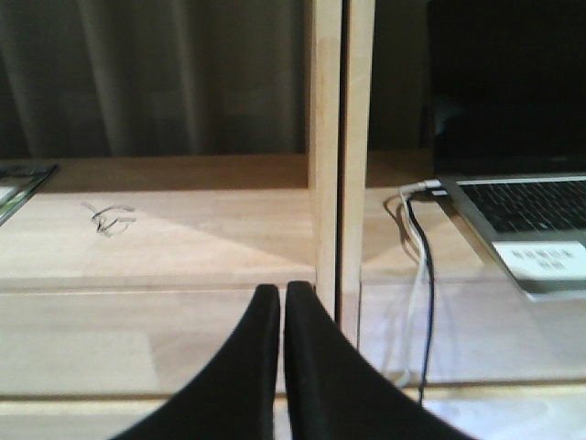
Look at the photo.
Input: How far does the point at (176, 224) lie from the point of view of this shot? Report lengths in metres.
Output: 0.50m
Input: Taking depth into account, what's the distance between the point at (354, 164) and the point at (29, 291)? Report lengths in metres.
Output: 0.32m
Input: What's the distance between the point at (176, 224) and the point at (355, 331)? Report lengths in metres.
Output: 0.22m
Input: Identify whichever of the point at (29, 291) and the point at (253, 423) lies farther from the camera.
Output: The point at (29, 291)
Input: What distance is the point at (150, 112) from the camera at? Report lengths in metres.
Output: 0.73m
Input: Straight-line distance, the point at (204, 75) to the point at (253, 423)? Report lengths in metres.
Output: 0.69m
Input: From where the camera stands, is the point at (204, 75) or the point at (355, 331) closer?
Output: The point at (355, 331)
